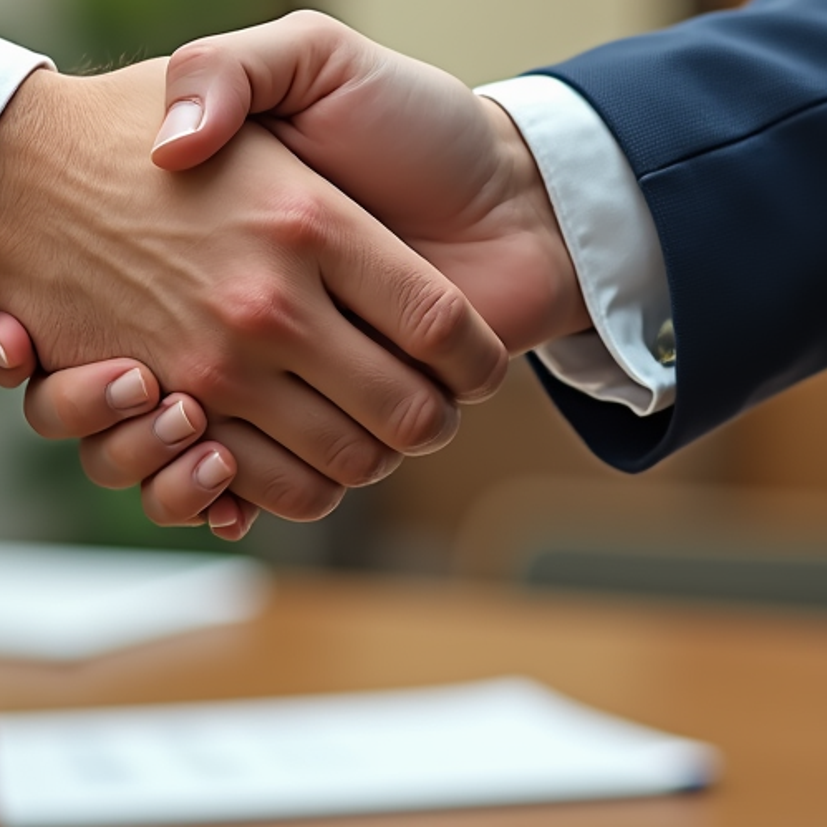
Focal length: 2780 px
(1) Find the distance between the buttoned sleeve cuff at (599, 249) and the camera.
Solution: 749 mm
